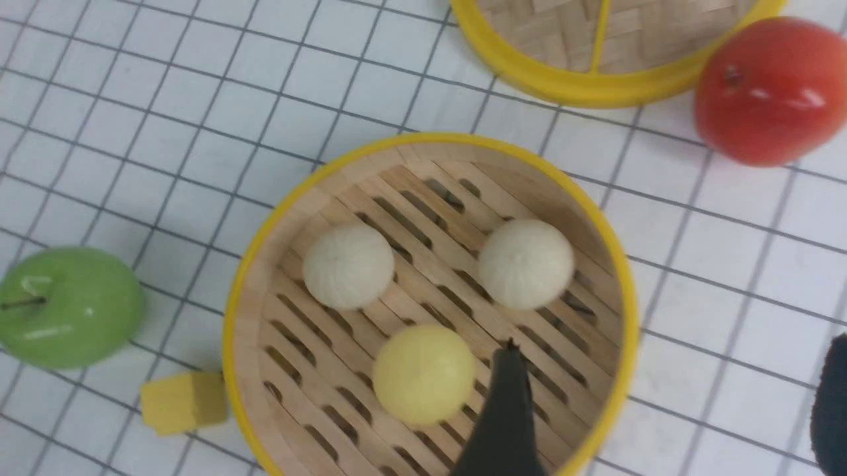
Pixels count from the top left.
With the basket @ <622, 317> as the goal, is the required motion of the buns to the left or to the right in the image?
(1) right
(2) left
1
Is one of the buns narrow enough for the robot's fingers, which open to 2 centimeters?
(1) Yes
(2) No
2
